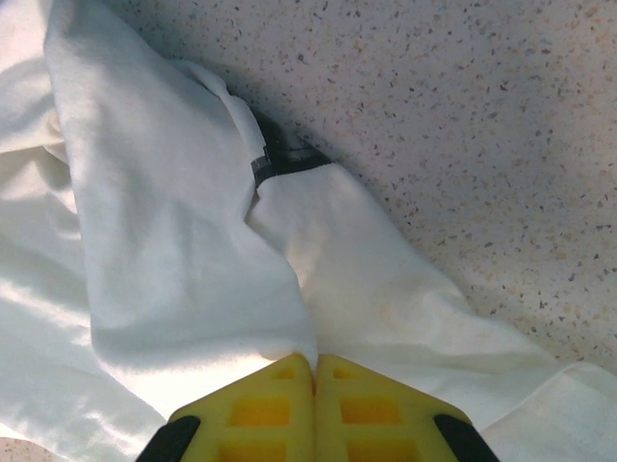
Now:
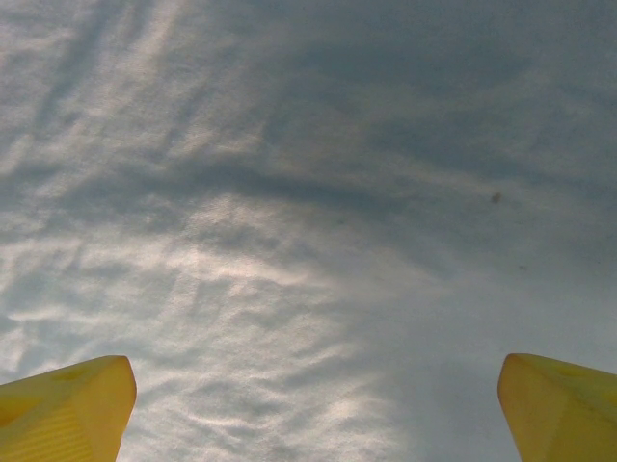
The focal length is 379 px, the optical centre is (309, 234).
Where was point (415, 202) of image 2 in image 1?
[387, 168]
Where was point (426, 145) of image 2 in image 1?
[393, 126]
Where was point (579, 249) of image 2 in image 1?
[515, 197]
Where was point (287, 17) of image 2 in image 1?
[295, 48]
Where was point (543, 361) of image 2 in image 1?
on the gripper
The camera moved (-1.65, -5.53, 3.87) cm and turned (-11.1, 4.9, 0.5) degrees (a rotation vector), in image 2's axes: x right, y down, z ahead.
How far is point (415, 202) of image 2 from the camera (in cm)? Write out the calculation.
Same point in image 1: (387, 168)
Lens distortion: small
Without the rotation = (387, 168) rotated by (11.1, -4.9, -0.5) degrees = (356, 90)
Disparity in y = 90 - 202 = -112 px
Pixels from centre = 90 - 234 = -144 px
Depth = (focal length × move down - pixels from centre × move ahead) / disparity = (379 × (-5.53) - (-144) × 3.87) / (-112) = (-2095.87 - (-557.28)) / (-112) = -1538.59 / (-112) = 13.7 cm
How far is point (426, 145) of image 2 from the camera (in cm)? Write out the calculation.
Same point in image 1: (393, 126)
Lens distortion: small
Without the rotation = (393, 126) rotated by (11.1, -4.9, -0.5) degrees = (363, 43)
Disparity in y = 43 - 145 = -102 px
Pixels from centre = 43 - 234 = -191 px
Depth = (focal length × move down - pixels from centre × move ahead) / disparity = (379 × (-5.53) - (-191) × 3.87) / (-102) = (-2095.87 - (-739.17)) / (-102) = -1356.7 / (-102) = 13.3 cm
